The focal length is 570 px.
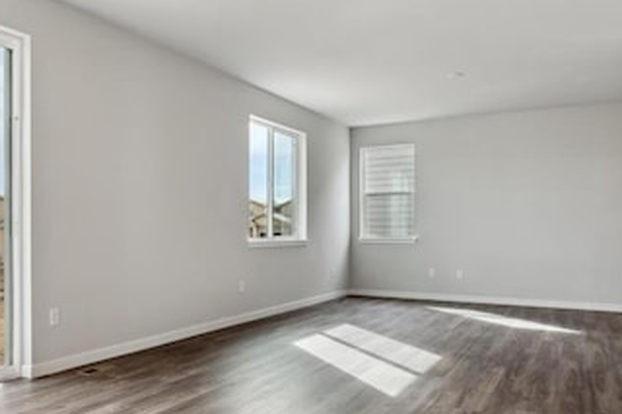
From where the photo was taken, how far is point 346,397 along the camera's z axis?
349 centimetres

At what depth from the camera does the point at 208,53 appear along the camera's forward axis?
5.31 metres

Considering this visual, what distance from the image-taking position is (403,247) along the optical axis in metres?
8.76

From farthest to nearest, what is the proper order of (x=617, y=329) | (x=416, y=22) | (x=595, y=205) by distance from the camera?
(x=595, y=205) > (x=617, y=329) > (x=416, y=22)

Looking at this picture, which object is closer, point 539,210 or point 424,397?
point 424,397

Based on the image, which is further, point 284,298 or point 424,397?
point 284,298

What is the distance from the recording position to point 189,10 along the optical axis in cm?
429

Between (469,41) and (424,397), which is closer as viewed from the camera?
(424,397)

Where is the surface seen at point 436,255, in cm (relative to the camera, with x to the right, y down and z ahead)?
(179, 72, 855)

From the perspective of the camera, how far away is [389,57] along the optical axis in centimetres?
560

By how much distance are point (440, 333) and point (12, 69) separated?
4.43 meters

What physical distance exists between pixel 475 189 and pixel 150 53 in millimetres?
5151

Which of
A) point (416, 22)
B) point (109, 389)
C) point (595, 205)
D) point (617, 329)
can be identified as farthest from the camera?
point (595, 205)

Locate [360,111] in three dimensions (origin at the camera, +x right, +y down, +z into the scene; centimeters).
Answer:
(64, -129, 800)

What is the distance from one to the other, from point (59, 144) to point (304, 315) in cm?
369

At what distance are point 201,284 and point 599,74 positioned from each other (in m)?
4.68

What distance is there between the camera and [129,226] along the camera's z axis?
4.59 metres

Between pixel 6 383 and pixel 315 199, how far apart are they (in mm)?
5021

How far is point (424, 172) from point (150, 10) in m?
5.33

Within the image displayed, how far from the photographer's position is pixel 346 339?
17.6 ft

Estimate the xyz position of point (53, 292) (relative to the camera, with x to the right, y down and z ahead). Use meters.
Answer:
(-1.84, 0.61, 3.87)

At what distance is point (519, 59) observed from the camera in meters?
5.78

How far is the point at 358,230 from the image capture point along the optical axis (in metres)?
9.02
